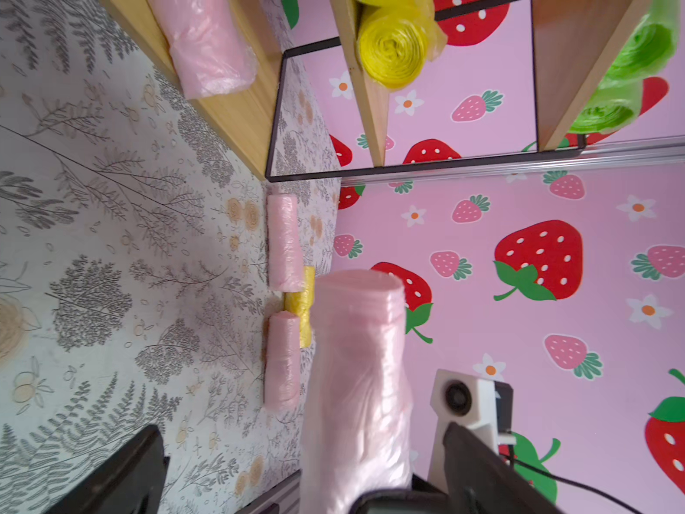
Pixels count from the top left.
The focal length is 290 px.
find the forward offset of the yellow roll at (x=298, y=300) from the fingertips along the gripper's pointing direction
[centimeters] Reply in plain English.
Looks like 34.9 cm.
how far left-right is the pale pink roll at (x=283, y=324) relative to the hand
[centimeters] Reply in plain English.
It's 3.9 cm to the left.
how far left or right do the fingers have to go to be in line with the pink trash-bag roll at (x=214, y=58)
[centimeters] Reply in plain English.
Roughly 8.0 cm to the left.
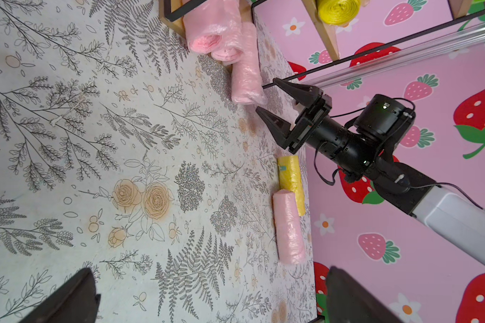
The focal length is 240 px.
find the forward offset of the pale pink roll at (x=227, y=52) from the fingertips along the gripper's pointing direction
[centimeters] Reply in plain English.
Looks like 33.4 cm.
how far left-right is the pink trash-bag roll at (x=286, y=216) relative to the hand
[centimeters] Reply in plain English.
It's 14.8 cm to the right.
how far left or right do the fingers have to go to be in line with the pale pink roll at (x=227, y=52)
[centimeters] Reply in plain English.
Roughly 1.9 cm to the right.
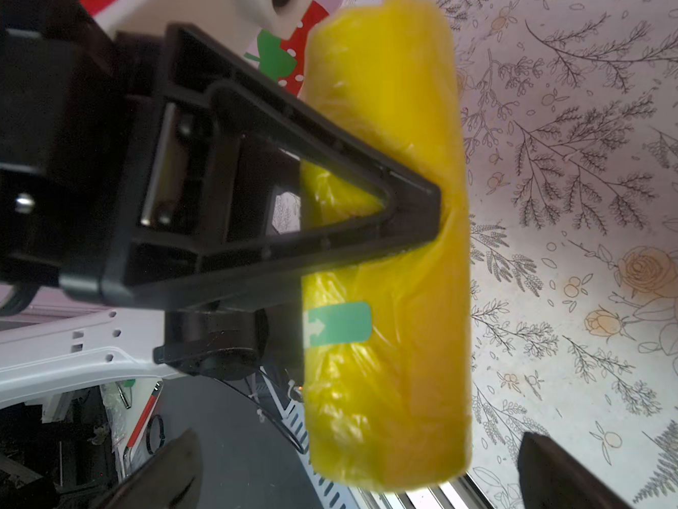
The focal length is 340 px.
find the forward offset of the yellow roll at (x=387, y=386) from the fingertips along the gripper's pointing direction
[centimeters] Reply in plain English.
Looks like 0.9 cm.
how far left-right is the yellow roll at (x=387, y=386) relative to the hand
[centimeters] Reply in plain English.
It's 0.8 cm to the right.
